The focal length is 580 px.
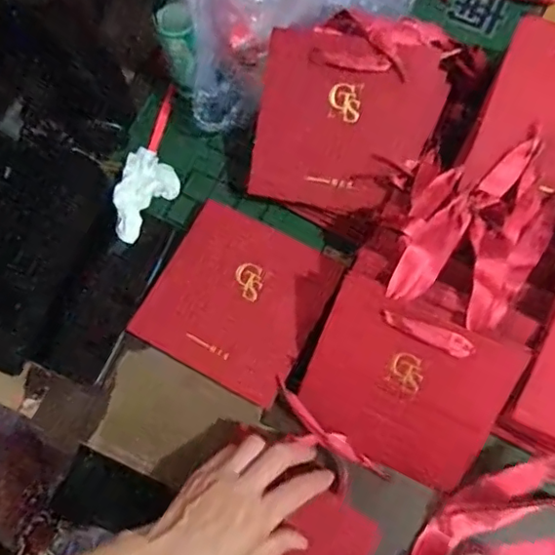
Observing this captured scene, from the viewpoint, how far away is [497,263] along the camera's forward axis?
15.77 inches

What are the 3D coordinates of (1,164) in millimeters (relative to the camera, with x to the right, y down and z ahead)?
(-256, -105, 538)

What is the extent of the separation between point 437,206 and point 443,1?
11.31 inches

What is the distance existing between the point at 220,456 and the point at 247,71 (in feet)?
1.219

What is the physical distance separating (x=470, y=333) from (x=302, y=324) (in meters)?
0.138

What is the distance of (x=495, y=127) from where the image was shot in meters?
0.463

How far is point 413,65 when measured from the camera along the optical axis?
478 mm

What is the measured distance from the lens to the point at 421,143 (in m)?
0.501

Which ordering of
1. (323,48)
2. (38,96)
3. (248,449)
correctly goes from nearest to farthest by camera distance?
(248,449) < (323,48) < (38,96)

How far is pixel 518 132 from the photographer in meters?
0.463

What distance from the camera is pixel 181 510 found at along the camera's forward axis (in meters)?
0.400

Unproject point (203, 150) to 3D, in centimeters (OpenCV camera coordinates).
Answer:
(-7.3, -12.5, 57.7)

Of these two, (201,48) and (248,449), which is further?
(201,48)

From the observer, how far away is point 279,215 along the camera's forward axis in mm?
550

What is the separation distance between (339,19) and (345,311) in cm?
23.7

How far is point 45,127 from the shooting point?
0.544 metres

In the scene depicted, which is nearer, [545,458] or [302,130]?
[545,458]

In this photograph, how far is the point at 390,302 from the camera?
0.426 m

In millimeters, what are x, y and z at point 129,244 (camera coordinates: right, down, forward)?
(-135, -30, 525)

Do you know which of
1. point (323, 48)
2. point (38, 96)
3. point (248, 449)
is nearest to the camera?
point (248, 449)

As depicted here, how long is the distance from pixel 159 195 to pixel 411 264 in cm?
24.9

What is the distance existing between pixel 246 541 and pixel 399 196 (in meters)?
0.297
